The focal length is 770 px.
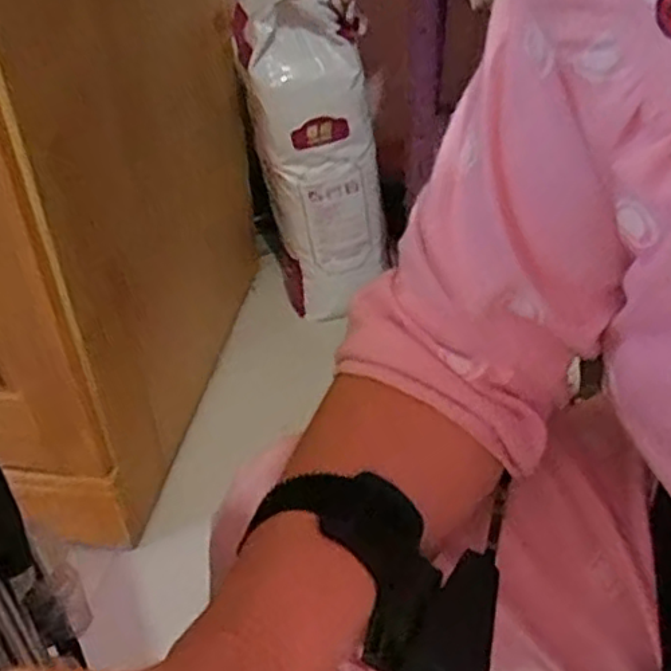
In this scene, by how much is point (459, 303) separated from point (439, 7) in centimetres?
50.9

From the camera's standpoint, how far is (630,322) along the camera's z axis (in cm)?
31.8

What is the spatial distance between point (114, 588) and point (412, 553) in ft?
2.347

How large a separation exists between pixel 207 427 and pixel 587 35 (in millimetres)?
954

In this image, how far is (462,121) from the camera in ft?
1.097

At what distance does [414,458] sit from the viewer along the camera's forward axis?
1.145ft

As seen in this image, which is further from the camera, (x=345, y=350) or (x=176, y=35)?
(x=176, y=35)

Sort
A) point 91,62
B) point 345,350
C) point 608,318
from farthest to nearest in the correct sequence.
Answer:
point 91,62
point 345,350
point 608,318

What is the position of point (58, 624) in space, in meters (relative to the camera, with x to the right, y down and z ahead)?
(-0.174, 0.181, 0.492)

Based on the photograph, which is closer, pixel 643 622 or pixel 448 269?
pixel 448 269

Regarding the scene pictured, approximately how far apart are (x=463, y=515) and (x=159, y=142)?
0.989 meters

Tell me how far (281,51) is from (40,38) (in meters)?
0.289

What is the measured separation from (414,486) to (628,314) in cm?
11.8

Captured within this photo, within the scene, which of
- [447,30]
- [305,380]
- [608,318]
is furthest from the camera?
[305,380]

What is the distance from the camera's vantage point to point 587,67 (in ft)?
0.789

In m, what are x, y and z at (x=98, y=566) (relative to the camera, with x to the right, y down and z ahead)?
(-0.273, 0.267, 0.905)

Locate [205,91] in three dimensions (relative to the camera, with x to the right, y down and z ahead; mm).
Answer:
(-205, -386, 1225)

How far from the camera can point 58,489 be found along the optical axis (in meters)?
0.855

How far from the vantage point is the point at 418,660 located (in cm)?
27.7

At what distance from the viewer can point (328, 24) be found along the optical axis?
38.89 inches

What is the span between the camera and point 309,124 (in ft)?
3.381

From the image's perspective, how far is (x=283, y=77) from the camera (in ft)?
3.270

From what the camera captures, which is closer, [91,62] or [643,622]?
[643,622]
